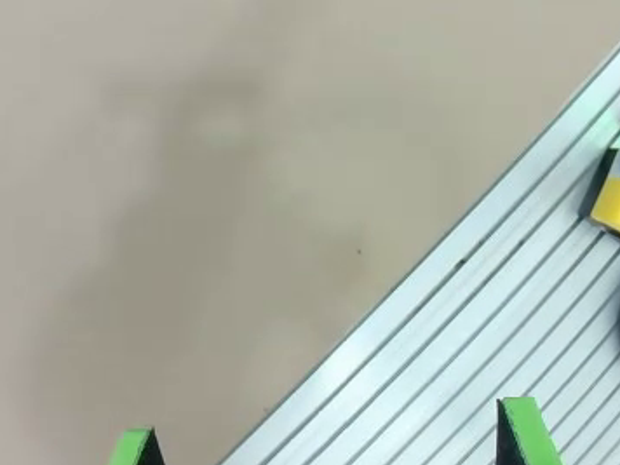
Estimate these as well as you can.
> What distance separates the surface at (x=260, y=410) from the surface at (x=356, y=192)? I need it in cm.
Roughly 13.9 centimeters
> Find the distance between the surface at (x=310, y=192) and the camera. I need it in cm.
Roughly 35.2 centimeters
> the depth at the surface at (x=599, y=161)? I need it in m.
Roughly 0.559 meters
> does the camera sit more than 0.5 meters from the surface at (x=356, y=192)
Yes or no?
No
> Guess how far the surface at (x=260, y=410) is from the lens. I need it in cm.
Roughly 36.3 centimeters
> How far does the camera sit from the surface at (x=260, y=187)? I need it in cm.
Roughly 34.5 centimeters
